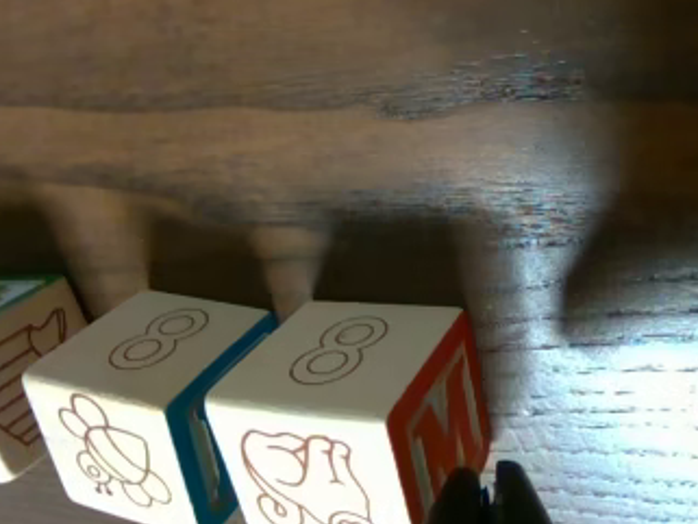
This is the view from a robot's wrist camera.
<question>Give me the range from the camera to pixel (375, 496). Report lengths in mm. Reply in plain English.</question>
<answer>Relative to the camera, pixel (375, 496) sits at a depth of 97 mm.</answer>
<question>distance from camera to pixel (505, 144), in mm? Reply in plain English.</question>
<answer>Pixel (505, 144) sits 97 mm from the camera.</answer>
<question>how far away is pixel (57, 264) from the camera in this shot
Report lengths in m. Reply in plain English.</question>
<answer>The distance between the lens and pixel (57, 264) is 0.16 m.</answer>
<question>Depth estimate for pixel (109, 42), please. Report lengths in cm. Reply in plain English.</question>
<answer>In camera coordinates, pixel (109, 42) has a depth of 12 cm.</answer>
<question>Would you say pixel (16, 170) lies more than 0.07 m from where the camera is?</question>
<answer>yep</answer>
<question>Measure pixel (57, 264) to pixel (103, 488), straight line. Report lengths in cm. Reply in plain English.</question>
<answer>Going straight from pixel (57, 264) to pixel (103, 488) covers 5 cm.</answer>
